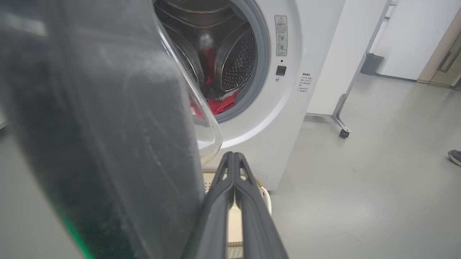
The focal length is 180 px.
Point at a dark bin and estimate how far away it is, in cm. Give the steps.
Pixel: (373, 59)
Edges: (368, 74), (375, 55)
Size in pixels = sqrt((375 - 368)^2 + (74 - 55)^2) = 20 px
Actual size ≈ 23.9 cm
Distance = focal length * actual size / size in pixels = 180 * 23.9 / 20 = 215.1 cm
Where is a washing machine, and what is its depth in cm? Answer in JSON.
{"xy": [261, 61], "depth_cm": 35.2}
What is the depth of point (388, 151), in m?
0.94
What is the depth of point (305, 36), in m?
0.32
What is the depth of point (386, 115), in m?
1.32
